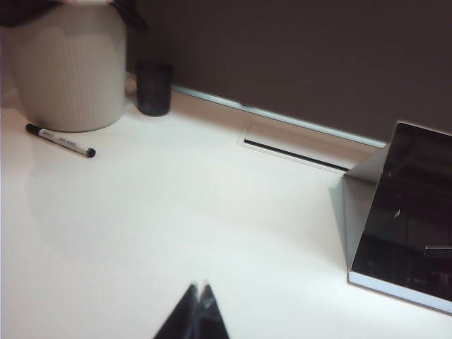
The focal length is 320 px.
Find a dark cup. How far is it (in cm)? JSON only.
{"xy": [153, 87], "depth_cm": 68.4}
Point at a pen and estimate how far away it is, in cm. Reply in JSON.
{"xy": [60, 140], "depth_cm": 57.8}
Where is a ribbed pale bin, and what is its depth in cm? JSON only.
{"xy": [67, 70], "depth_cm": 53.1}
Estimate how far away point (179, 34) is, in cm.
72.6
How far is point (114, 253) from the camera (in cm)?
43.3
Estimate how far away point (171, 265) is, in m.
0.43
